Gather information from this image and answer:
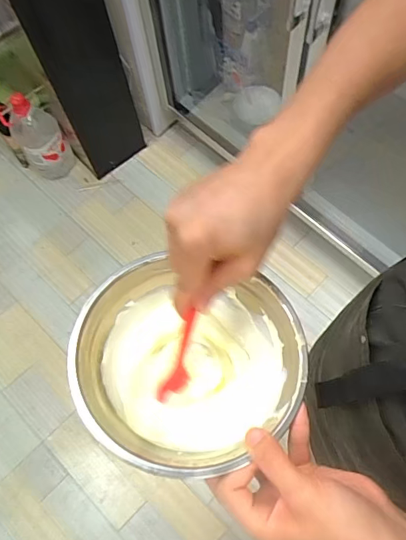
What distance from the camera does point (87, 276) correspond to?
5.003 feet

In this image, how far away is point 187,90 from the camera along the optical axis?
5.290 ft

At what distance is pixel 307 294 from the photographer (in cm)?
146.6

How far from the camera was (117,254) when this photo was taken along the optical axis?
155.6 centimetres

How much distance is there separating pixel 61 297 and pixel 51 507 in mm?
666

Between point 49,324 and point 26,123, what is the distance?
705mm

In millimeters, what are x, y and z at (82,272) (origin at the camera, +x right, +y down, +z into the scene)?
(-426, 10, 1535)

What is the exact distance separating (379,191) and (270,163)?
1431 mm

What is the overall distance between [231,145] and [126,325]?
125.7 cm

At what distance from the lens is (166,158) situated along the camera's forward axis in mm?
1731

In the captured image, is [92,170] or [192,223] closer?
[192,223]

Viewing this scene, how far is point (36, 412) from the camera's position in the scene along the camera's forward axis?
1.361 metres

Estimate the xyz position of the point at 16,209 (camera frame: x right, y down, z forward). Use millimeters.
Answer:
(-700, -227, 1657)

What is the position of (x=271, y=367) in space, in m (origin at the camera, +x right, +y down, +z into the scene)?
(0.068, 0.096, 0.418)

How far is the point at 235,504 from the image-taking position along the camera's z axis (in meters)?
0.296

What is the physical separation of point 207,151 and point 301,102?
4.564 ft

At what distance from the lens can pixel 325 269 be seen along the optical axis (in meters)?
1.428

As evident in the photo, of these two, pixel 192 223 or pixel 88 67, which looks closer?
pixel 192 223

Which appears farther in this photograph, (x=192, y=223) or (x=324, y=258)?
(x=324, y=258)

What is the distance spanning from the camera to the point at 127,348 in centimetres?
40.2

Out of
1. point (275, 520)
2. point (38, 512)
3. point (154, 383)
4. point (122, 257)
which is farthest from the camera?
point (122, 257)

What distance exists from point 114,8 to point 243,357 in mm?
1282

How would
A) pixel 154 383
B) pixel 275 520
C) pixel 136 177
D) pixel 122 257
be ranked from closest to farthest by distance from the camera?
1. pixel 275 520
2. pixel 154 383
3. pixel 122 257
4. pixel 136 177
